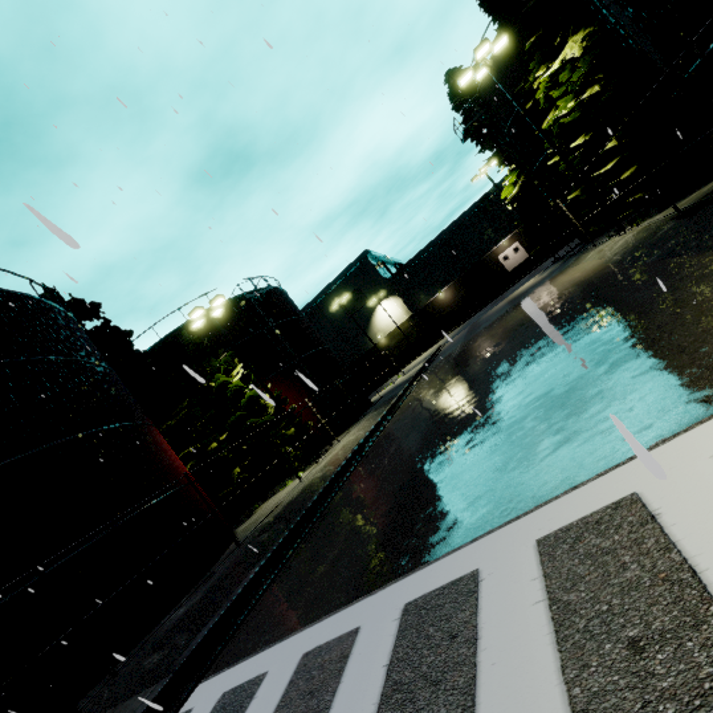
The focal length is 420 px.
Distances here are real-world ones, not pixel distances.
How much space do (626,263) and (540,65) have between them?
13059 millimetres

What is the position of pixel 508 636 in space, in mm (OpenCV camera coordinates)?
(1000, 1859, 2750)

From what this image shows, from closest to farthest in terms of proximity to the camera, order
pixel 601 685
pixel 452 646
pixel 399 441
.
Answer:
pixel 601 685 < pixel 452 646 < pixel 399 441

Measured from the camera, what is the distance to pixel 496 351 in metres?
14.7

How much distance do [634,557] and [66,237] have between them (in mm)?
3417

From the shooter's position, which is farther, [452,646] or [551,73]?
[551,73]

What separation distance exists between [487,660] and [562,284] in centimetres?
1917

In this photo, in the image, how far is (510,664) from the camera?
8.31 feet

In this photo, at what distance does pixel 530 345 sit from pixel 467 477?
22.0 ft

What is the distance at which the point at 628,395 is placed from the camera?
484 cm

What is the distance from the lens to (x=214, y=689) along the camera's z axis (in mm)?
5060

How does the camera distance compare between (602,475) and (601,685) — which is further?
(602,475)

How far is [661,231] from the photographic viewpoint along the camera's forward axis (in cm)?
1289

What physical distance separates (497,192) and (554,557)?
187ft

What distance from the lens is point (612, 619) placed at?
2375 mm

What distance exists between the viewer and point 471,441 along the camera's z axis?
286 inches

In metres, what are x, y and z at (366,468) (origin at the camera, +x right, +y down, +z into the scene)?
(0.26, 3.15, 11.64)

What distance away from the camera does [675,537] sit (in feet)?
8.62

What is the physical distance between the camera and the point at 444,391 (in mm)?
14576

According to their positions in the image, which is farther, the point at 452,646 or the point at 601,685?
the point at 452,646

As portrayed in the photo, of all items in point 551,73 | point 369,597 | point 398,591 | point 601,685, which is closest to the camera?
point 601,685

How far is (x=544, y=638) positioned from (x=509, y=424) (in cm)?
438

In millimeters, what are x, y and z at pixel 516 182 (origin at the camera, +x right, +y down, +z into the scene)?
(13011, -14124, 36402)
